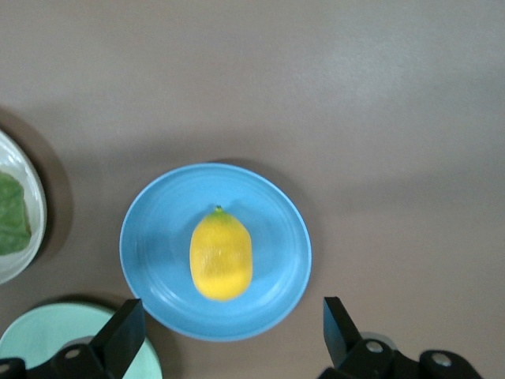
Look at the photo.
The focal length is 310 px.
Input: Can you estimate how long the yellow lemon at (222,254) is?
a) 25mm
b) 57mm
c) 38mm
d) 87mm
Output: d
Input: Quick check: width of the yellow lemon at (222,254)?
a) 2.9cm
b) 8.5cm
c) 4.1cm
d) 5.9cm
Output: d
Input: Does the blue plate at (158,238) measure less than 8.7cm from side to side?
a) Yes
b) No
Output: b
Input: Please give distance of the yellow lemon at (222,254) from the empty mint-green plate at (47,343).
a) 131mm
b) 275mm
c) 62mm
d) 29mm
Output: b
